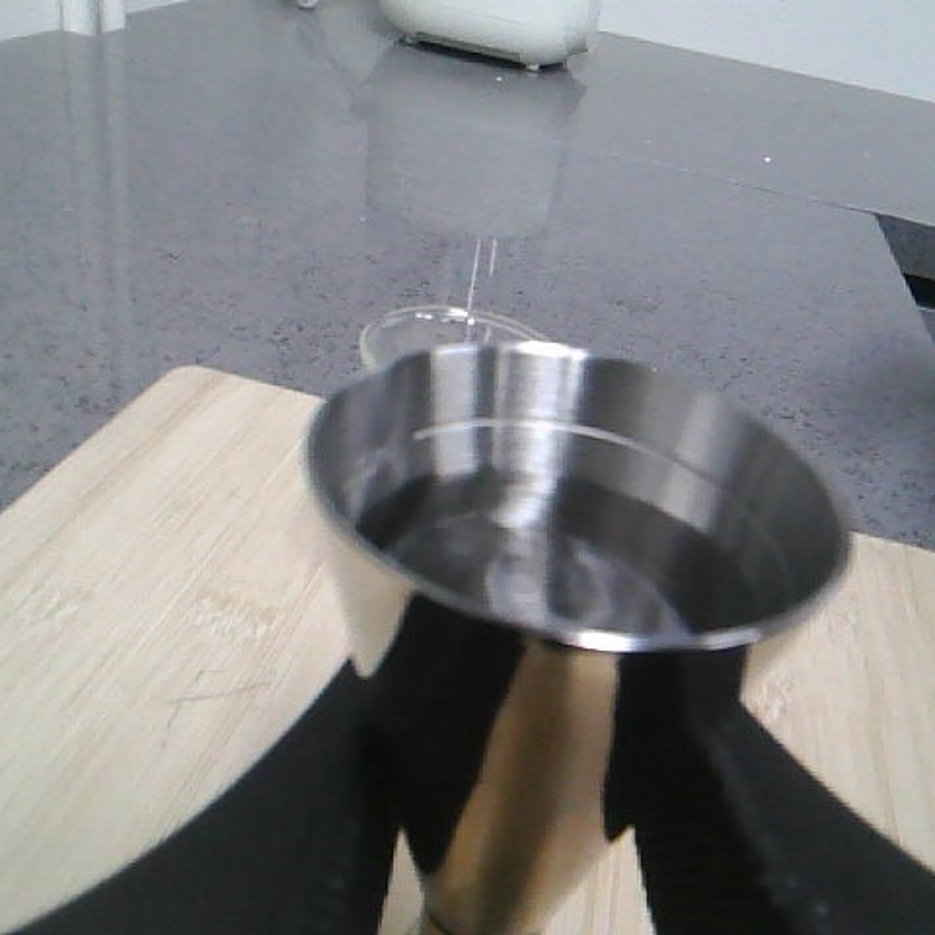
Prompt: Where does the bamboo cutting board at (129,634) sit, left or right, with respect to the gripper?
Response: Left

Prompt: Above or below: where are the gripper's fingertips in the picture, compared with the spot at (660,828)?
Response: Above

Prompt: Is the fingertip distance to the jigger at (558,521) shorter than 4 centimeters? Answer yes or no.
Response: Yes

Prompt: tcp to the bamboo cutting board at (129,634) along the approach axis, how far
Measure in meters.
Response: 0.088 meters

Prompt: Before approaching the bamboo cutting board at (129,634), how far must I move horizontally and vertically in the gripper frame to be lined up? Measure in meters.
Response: Left 0.086 meters; down 0.046 meters

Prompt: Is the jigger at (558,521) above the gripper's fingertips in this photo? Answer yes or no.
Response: Yes

